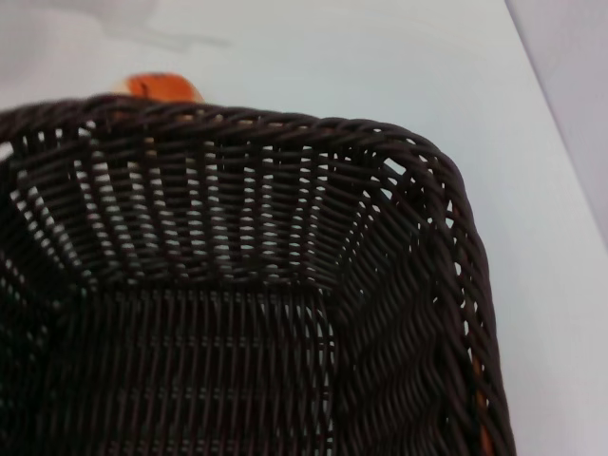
[INFO] depth reading for the basket at (238, 286): 0.357 m.
[INFO] point (258, 292) observed depth: 0.359 m.
[INFO] lens-to-point (358, 367) distance: 0.320 m.
